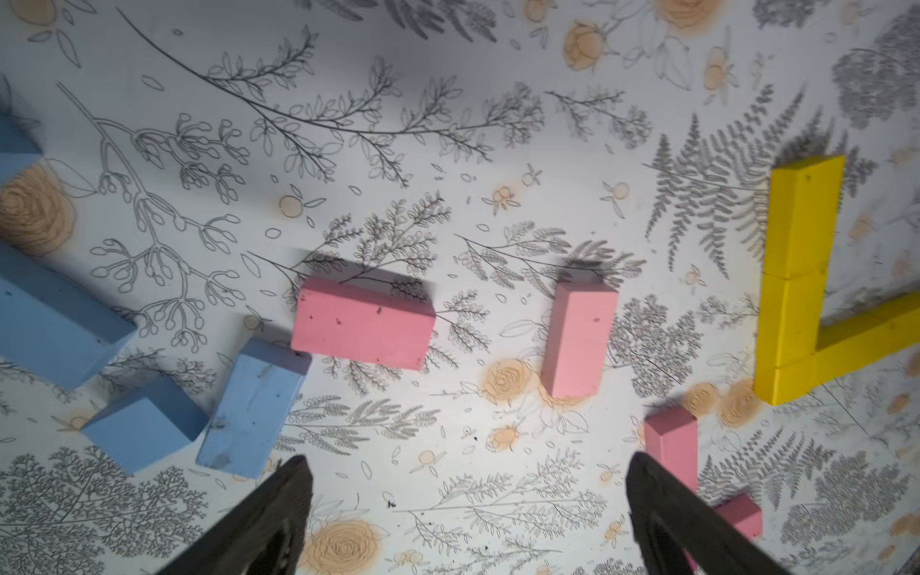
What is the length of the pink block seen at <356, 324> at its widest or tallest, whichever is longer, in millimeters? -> Estimated 59 millimeters.
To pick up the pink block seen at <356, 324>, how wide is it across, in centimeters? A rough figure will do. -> Maybe 3 centimeters.
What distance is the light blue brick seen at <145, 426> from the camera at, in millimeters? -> That's 141 millimeters.
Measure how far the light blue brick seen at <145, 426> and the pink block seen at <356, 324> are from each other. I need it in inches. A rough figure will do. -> I'd say 4 inches.
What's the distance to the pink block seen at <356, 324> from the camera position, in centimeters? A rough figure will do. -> Depth: 15 centimeters.
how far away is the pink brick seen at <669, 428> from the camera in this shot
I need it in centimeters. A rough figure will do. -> Depth: 21 centimeters.
